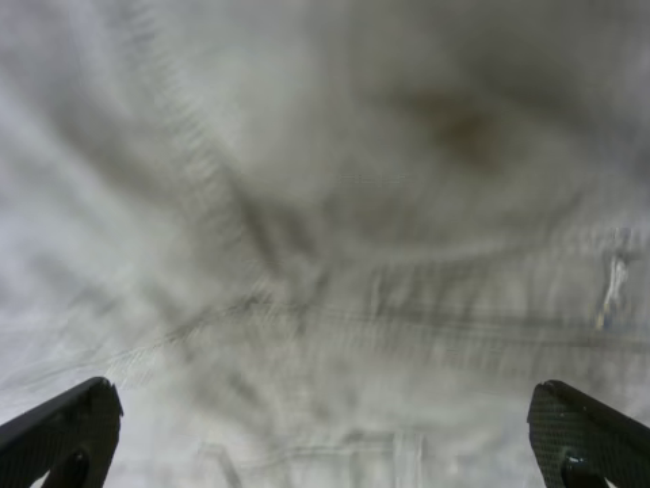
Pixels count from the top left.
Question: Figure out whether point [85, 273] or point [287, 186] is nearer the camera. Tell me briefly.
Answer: Point [287, 186] is nearer the lens.

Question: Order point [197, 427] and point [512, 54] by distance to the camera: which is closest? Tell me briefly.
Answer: Point [512, 54], by the look of it.

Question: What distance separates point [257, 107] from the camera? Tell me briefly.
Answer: Roughly 13 cm from the viewpoint.

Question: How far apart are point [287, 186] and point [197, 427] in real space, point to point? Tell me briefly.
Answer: It comes to 12 cm.

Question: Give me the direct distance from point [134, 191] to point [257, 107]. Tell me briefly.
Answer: Around 5 cm, point to point.

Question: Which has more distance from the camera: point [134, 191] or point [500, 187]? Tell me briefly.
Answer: Farther: point [134, 191]

